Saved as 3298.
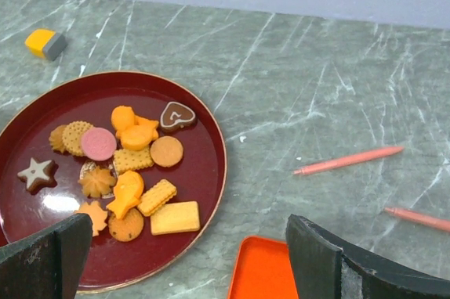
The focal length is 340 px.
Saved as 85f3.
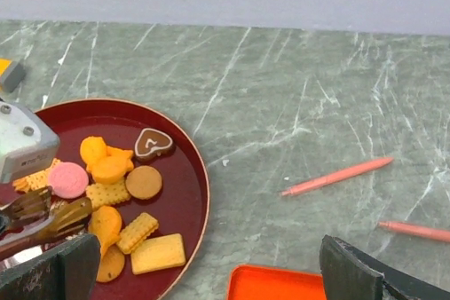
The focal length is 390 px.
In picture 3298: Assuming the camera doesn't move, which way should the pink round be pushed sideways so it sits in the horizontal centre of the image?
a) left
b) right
b
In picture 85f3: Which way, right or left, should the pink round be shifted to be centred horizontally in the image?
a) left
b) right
b
